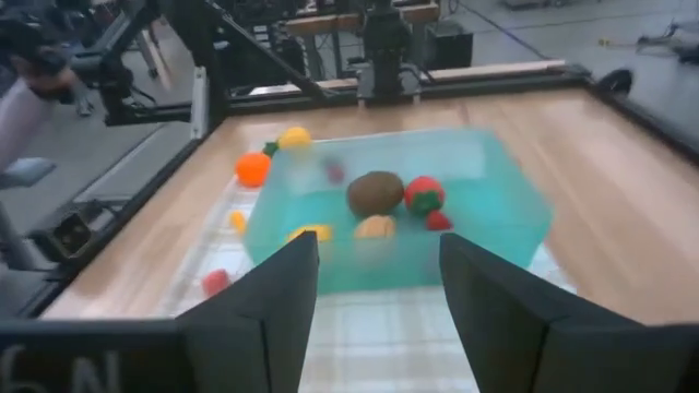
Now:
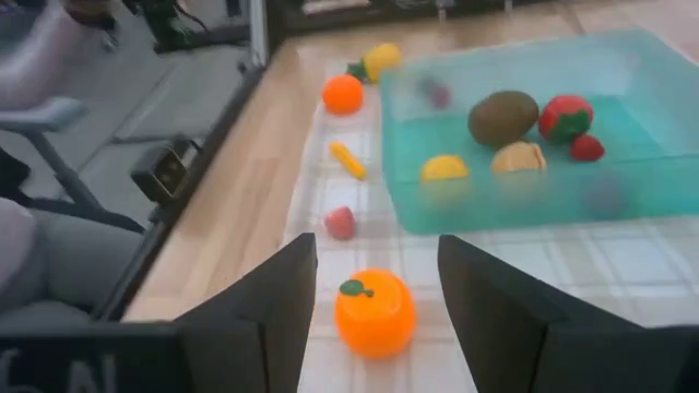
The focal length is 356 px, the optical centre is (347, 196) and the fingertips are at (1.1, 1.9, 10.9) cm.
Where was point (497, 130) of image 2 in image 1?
[365, 204]
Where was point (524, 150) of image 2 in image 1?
[379, 221]
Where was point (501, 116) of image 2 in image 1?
[368, 192]
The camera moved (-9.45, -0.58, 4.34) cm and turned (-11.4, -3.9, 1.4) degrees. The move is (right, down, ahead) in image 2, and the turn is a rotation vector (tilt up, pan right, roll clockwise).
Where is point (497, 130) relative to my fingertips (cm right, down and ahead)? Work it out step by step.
Same point in image 1: (365, 204)
Lens distortion: small
Without the rotation = (365, 204) rotated by (11.4, 3.9, -1.4) degrees = (389, 132)
Disparity in x = 389 - 497 = -108 px
Pixels from centre = 389 - 347 = 42 px
Depth = (focal length * move right - pixels from centre * move ahead) / disparity = (356 * (-9.45) - 42 * 4.34) / (-108) = (-3364.2 - 182.28) / (-108) = -3546.48 / (-108) = 32.8 cm
Right of the camera = (x - centre x) * depth / focal length = (497 - 347) * 32.8 / 356 = 13.8 cm
Down from the camera = (y - centre y) * depth / focal length = (130 - 196) * 32.8 / 356 = -6.1 cm
From the fingertips = (right, down, depth) - fingertips = (13.8, -6.1, 32.8) - (1.1, 1.9, 10.9) = (12.7, -8.0, 21.9) cm
Between the fingers? no
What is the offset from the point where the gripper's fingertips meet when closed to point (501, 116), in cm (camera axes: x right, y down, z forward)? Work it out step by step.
Same point in image 1: (368, 192)
Lens distortion: small
Without the rotation = (368, 192) rotated by (11.4, 3.9, -1.4) degrees = (392, 119)
Disparity in x = 392 - 501 = -109 px
Pixels from centre = 392 - 347 = 45 px
Depth = (focal length * move right - pixels from centre * move ahead) / disparity = (356 * (-9.45) - 45 * 4.34) / (-109) = (-3364.2 - 195.3) / (-109) = -3559.5 / (-109) = 32.7 cm
Right of the camera: about 14.3 cm
Down from the camera: about -7.4 cm
From the fingertips = (right, down, depth) - fingertips = (14.3, -7.4, 32.7) - (1.1, 1.9, 10.9) = (13.2, -9.3, 21.8) cm
Between the fingers? no
